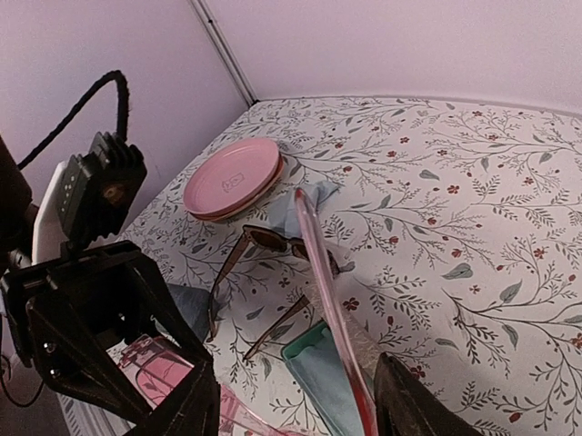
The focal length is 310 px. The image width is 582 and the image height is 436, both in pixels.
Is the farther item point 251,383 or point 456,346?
point 251,383

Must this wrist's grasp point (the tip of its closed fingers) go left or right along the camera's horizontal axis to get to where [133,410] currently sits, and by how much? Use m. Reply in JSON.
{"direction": "left", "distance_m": 0.074}

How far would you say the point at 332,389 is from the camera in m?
0.256

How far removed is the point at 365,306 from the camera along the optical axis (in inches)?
12.25

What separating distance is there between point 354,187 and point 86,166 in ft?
1.234

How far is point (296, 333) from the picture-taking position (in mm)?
320

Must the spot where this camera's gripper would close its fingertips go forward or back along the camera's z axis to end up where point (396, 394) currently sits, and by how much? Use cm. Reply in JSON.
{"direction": "back", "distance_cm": 1.8}

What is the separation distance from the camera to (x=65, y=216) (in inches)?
4.87

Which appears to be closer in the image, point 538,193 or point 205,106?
point 538,193

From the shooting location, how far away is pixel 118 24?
57.0cm

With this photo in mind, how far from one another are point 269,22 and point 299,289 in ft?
2.048

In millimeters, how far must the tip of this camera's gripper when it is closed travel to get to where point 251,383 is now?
243

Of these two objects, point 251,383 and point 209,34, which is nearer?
point 251,383

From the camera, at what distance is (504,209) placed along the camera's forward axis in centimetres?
31.2

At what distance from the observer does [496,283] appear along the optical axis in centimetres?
26.1

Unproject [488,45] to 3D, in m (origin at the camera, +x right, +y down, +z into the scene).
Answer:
(0.337, -0.292, 0.402)

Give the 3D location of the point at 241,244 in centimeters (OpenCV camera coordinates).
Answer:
(-6.8, 3.9, 41.4)

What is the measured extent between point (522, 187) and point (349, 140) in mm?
304

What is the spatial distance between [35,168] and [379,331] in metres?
0.728

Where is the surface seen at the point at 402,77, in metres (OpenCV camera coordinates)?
(0.227, -0.285, 0.567)

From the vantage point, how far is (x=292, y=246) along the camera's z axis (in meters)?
0.375

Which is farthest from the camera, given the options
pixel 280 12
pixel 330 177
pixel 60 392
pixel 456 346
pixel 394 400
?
pixel 280 12

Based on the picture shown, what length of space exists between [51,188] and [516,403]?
35.9cm

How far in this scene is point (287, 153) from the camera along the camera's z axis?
1.906 ft

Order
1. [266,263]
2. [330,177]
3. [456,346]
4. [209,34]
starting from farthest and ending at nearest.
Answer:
[209,34]
[330,177]
[266,263]
[456,346]

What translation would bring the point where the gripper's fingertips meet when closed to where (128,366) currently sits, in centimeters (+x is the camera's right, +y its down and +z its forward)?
(-8.4, 2.4, 3.6)

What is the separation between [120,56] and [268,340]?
2.324 ft
